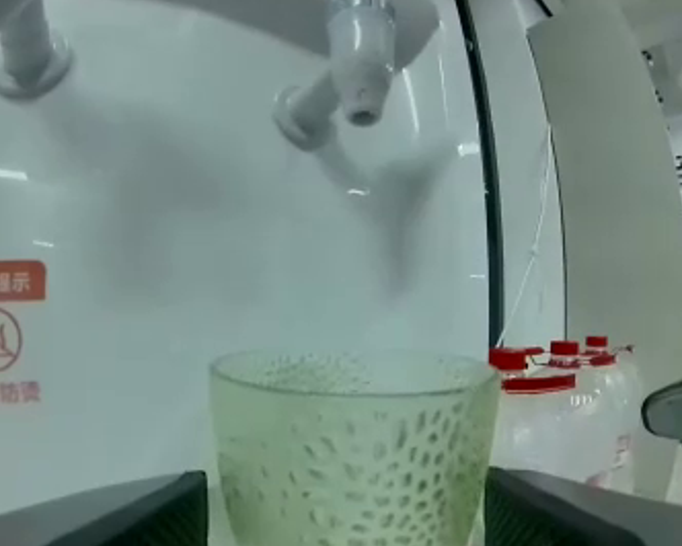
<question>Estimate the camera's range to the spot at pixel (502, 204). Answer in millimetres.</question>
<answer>1209</answer>
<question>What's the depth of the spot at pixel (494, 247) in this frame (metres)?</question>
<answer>1.210</answer>
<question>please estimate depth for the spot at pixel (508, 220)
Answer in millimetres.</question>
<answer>1177</answer>
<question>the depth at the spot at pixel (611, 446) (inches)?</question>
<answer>20.3</answer>
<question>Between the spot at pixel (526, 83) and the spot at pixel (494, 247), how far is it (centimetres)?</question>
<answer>73.7</answer>
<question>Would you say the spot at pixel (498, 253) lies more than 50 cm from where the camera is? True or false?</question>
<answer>True</answer>
